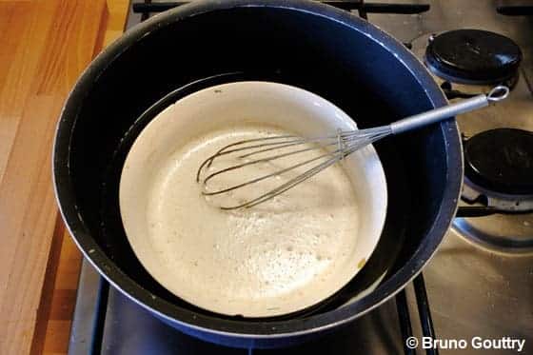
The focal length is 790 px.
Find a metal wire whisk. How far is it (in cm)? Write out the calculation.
Location: (322, 143)
Opposite edges: (196, 180), (507, 94)
Size in the image = √((507 − 196)² + (180 − 94)²) = 323 px
Actual size ≈ 24.6 cm
Distance from the camera = focal length × actual size / size in the image = 790 × 24.6 / 323 = 60.2 cm
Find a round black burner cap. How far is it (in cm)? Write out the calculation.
Location: (473, 56)
Opposite edges: (425, 53), (521, 59)
Size in the image = √((521 − 425)² + (59 − 53)²) = 96 px
Actual size ≈ 7.8 cm
Distance from the camera = focal length × actual size / size in the image = 790 × 7.8 / 96 = 64.2 cm
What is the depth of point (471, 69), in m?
0.635
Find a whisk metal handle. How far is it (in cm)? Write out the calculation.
Location: (449, 110)
Opposite edges: (391, 129), (508, 90)
Size in the image = √((508 − 391)² + (129 − 90)²) = 123 px
Actual size ≈ 8.4 cm
Distance from the camera = focal length × actual size / size in the image = 790 × 8.4 / 123 = 54.0 cm
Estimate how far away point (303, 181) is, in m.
0.625
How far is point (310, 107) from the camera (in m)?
0.629
